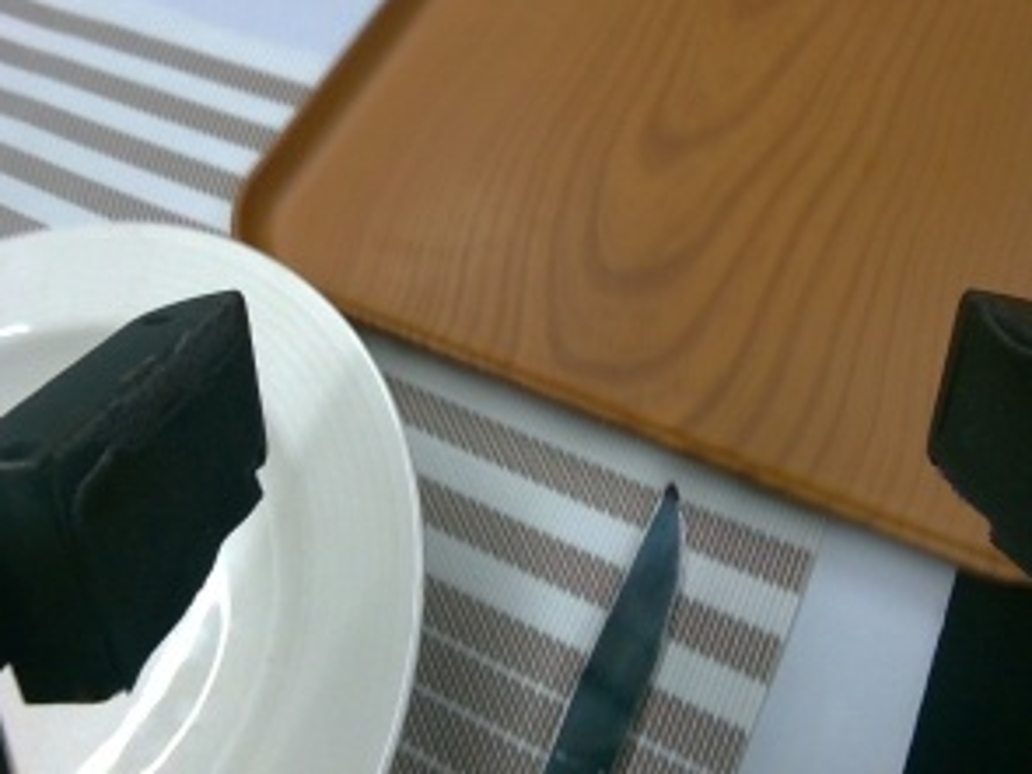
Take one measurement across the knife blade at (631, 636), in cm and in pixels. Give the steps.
Real span ≈ 1.5 cm
Edges: (604, 626), (663, 649)
Span in the image = √((663 − 604)² + (649 − 626)²) = 63 px
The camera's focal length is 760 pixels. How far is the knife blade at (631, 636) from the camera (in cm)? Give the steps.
Depth = focal length × real span / span in the image = 760 × 1.5 / 63 = 18.1 cm
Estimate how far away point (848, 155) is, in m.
0.240
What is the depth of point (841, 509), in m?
0.182
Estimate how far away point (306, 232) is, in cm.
24.8
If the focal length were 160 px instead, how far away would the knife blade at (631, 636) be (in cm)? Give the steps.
Depth = focal length × real span / span in the image = 160 × 1.5 / 63 = 3.8 cm
